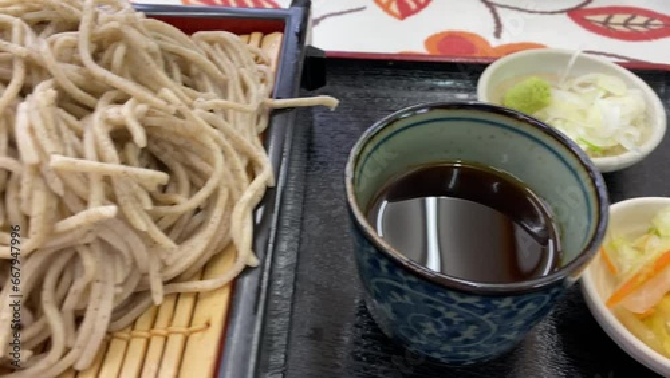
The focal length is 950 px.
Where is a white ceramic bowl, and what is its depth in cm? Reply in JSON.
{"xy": [582, 66], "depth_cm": 42.6}
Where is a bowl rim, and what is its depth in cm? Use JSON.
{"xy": [462, 283], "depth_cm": 26.9}
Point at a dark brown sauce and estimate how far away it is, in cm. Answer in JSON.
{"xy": [468, 223], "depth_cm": 32.0}
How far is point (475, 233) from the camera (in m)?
0.316
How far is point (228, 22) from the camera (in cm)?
41.2
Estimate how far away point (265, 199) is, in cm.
33.6
